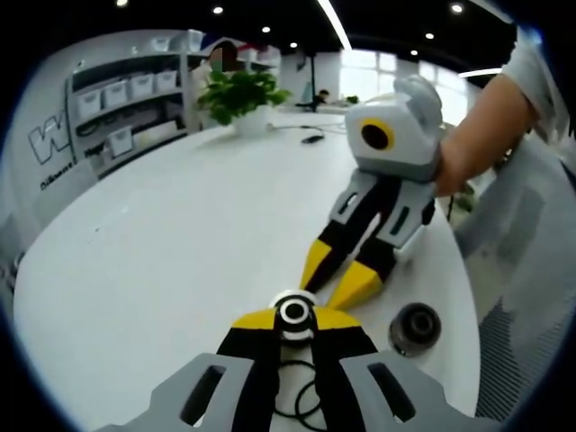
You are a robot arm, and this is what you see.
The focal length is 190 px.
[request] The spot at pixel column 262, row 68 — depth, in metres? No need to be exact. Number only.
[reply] 3.03
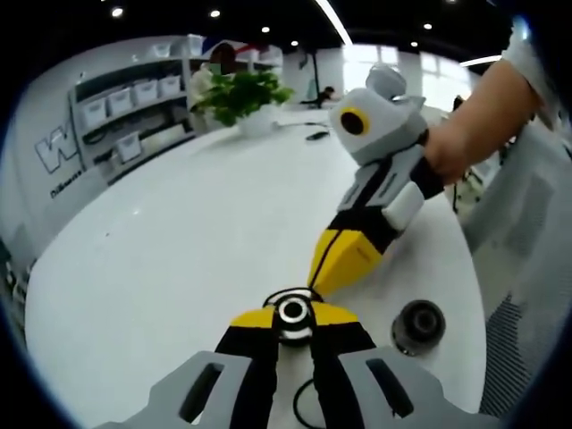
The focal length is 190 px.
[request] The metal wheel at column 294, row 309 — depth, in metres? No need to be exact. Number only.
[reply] 0.12
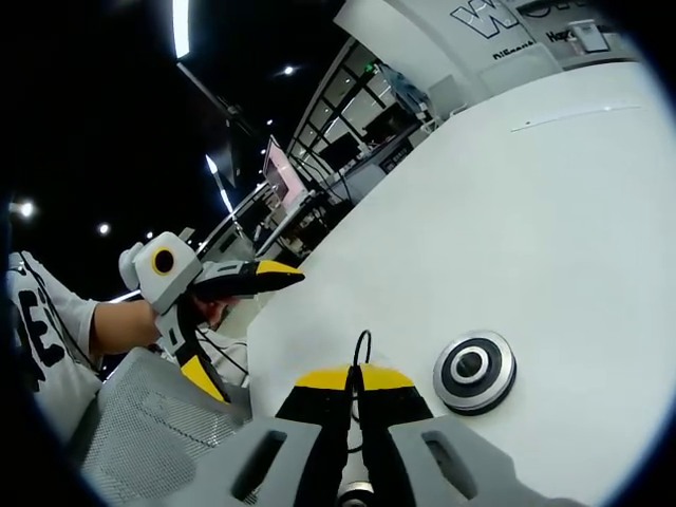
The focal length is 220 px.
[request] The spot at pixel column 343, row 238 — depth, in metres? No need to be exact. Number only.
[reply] 0.50
